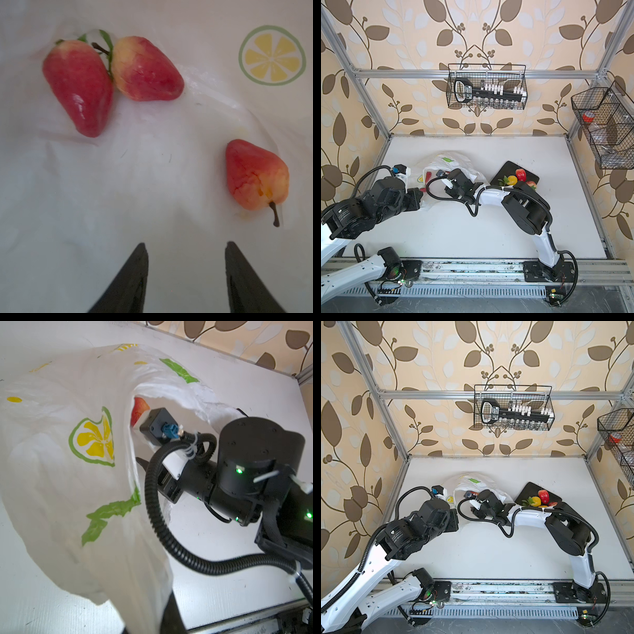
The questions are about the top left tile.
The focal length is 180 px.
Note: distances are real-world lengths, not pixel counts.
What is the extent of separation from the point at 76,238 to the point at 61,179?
0.154 feet

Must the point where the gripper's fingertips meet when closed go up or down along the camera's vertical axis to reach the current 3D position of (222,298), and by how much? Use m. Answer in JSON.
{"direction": "down", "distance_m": 0.063}

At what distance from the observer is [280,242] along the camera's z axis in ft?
0.530

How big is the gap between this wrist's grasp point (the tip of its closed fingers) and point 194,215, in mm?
71

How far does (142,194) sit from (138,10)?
0.245 metres

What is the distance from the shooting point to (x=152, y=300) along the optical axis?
0.137 meters

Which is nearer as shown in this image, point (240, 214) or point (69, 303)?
point (69, 303)

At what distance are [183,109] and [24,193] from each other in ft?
0.526

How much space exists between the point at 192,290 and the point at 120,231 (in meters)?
0.073

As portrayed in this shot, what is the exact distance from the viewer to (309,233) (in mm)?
168

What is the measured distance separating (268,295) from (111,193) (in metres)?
0.132

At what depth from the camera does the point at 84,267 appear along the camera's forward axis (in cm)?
14.2

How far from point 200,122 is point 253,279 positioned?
15.9cm

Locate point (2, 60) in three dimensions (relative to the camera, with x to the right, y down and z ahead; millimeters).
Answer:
(-145, -87, 196)

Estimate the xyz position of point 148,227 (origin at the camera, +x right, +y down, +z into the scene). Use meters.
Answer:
(-0.005, 0.057, 0.155)

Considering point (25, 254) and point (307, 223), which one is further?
point (307, 223)

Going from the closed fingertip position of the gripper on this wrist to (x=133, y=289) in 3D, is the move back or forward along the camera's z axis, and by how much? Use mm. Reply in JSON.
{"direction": "back", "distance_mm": 19}

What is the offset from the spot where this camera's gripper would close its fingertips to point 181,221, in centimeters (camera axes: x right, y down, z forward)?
(0.8, 0.7, 6.5)

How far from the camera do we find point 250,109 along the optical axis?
8.48 inches

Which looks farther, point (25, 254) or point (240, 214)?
point (240, 214)

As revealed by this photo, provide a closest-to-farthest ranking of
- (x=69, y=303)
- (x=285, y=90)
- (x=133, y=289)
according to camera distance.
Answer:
(x=133, y=289), (x=69, y=303), (x=285, y=90)

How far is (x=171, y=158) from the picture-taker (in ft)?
0.588

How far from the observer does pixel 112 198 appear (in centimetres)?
16.1

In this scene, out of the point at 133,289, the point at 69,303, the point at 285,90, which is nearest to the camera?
the point at 133,289

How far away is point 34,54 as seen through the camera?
0.669 ft

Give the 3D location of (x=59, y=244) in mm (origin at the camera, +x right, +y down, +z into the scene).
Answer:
(-70, 61, 146)

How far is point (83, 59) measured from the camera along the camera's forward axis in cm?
15.2
